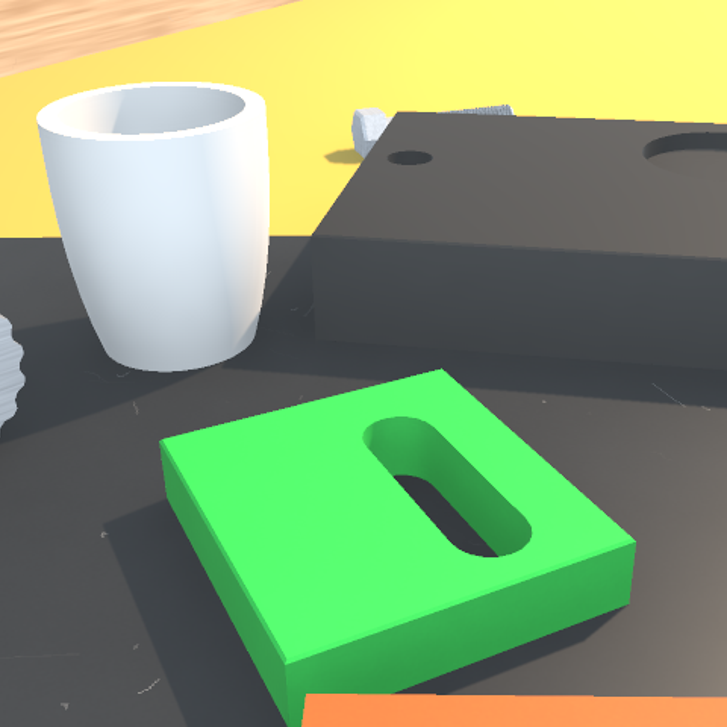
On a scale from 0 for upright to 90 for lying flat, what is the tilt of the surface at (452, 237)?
88°.
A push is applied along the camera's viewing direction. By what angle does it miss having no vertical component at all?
28°.
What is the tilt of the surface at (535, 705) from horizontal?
0°.
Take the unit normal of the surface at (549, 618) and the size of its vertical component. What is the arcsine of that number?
0°.
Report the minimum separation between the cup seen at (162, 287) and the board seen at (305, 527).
1.7 inches.
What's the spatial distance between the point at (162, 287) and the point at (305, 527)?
3.2 inches.
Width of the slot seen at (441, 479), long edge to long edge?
0.5 inches.
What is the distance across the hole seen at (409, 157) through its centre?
0.5 inches.
